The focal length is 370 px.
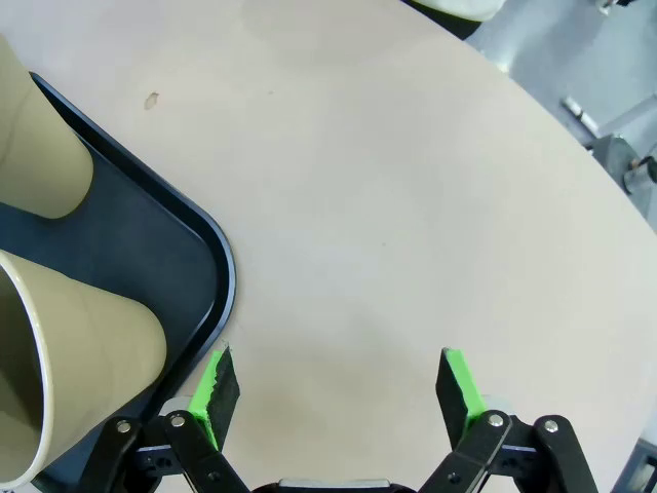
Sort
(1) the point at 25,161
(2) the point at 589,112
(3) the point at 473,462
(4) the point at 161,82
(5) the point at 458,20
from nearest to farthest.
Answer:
1. (3) the point at 473,462
2. (1) the point at 25,161
3. (4) the point at 161,82
4. (5) the point at 458,20
5. (2) the point at 589,112

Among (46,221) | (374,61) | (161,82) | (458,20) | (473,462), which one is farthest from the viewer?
(458,20)

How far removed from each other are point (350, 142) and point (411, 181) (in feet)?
0.178

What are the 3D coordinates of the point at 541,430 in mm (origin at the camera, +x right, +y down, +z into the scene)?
(56, 47, 81)

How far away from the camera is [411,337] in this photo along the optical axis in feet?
0.838

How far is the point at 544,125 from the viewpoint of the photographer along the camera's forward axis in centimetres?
30.3

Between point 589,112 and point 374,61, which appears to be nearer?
point 374,61

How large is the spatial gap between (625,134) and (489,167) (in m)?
1.967

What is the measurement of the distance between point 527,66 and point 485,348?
176.0cm

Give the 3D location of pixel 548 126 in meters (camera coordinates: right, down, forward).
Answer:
(0.208, -0.125, 0.303)

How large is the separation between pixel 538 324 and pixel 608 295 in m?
0.097

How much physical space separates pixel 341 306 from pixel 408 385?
0.245 ft

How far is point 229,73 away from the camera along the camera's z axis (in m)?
0.268

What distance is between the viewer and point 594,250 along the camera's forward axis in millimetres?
291

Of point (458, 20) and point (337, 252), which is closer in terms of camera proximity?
point (337, 252)

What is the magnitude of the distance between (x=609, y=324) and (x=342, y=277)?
263mm

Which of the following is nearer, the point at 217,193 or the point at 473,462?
the point at 473,462

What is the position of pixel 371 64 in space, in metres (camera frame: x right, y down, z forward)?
(0.032, -0.163, 0.286)

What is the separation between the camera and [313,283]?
25.2 centimetres

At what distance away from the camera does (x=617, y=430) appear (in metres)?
0.268

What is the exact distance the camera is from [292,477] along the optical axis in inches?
9.00

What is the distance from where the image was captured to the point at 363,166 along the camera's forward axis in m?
0.270

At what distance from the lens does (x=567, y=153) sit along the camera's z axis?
0.993 feet
